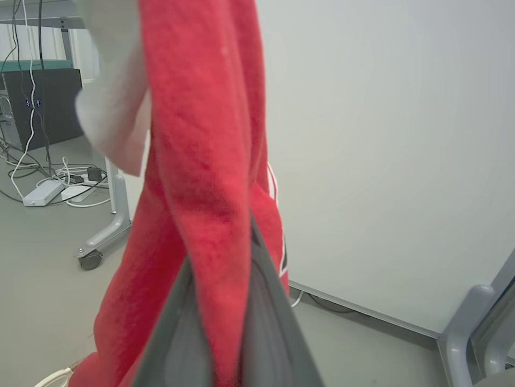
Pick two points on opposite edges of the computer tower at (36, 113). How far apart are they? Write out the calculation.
True span ≈ 45.8 cm
Opposite edges: (33, 70), (40, 147)
Span in pixels = √((40 − 33)² + (147 − 70)²) = 77 px
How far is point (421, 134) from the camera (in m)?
0.45
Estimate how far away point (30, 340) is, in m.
0.59
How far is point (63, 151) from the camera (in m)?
1.68
